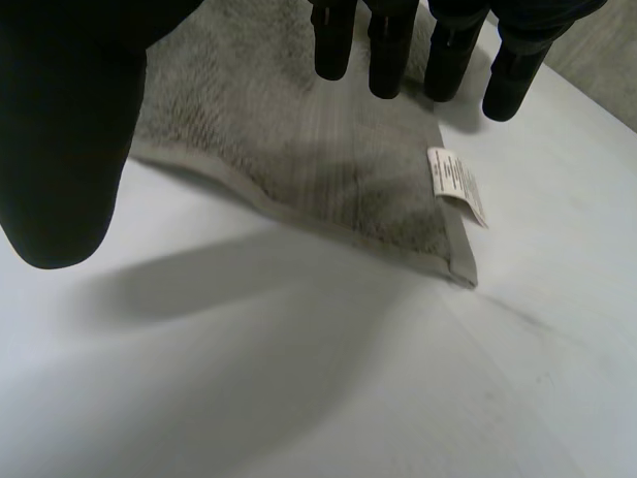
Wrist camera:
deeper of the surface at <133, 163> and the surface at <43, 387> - The surface at <133, 163>
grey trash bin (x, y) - Not in frame
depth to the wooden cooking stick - No wooden cooking stick in this image
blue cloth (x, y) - Blue cloth not found
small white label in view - Yep
